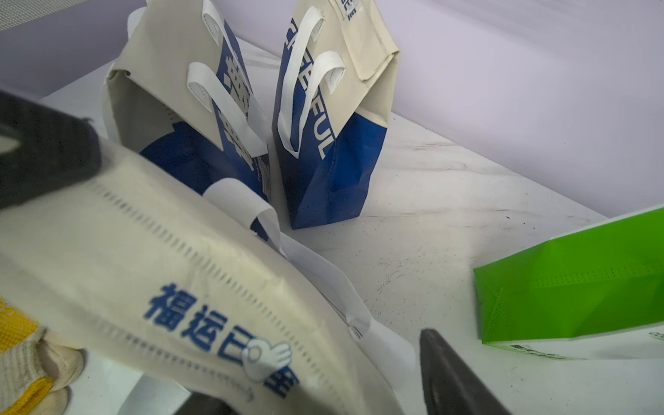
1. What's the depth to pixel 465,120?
About 0.527 m.
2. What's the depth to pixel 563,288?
About 0.265 m.
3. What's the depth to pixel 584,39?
About 0.365 m.
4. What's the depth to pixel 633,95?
About 0.383 m.
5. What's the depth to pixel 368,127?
About 0.258 m.
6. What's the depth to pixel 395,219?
About 0.433 m.
